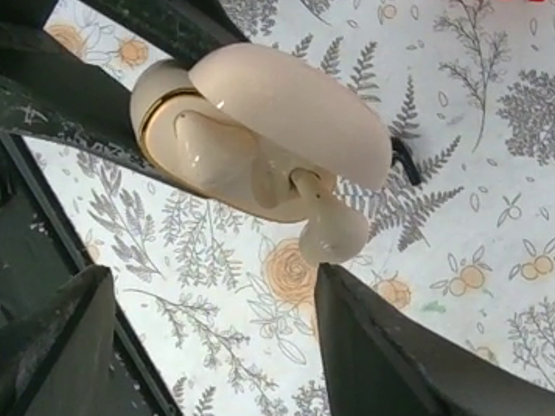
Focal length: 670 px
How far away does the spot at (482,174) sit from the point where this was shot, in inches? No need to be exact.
It's 15in away.
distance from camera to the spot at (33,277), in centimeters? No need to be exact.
Roughly 45cm.
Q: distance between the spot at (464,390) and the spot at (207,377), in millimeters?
approx 359mm
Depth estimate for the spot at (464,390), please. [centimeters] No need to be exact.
Close to 8cm.
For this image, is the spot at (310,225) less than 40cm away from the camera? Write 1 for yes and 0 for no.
1
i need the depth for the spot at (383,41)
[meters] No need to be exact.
Roughly 0.39m.
